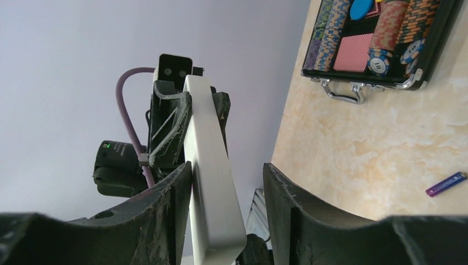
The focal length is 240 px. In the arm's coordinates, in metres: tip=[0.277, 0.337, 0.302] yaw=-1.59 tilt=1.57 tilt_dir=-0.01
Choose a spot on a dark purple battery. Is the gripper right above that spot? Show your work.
Dark purple battery: pixel (455, 179)
Going straight down, the gripper lands at: (227, 166)
Offset right in the image ≈ -0.019 m (measured in the arm's xy plane; from this camera angle, the point appears right of the landing spot)
Offset up in the image ≈ 0.053 m (measured in the arm's xy plane; from this camera angle, the point appears below the landing spot)
Image right, in the arm's axes = (cos(yaw), sin(yaw)) = (cos(-1.59), sin(-1.59)) = (-0.019, -1.000)
Image up, in the arm's axes = (-sin(yaw), cos(yaw)) = (1.000, -0.019)
Move = offset right * image right + offset up * image up = -0.019 * (-0.019, -1.000) + 0.053 * (1.000, -0.019) = (0.053, 0.018) m
Target = tip + move = (0.277, 0.337) + (0.053, 0.018) = (0.330, 0.355) m
Length of the move = sqrt(0.053^2 + 0.018^2) = 0.056 m
Lined up (within 0.02 m)? 0.056 >= 0.02, so no
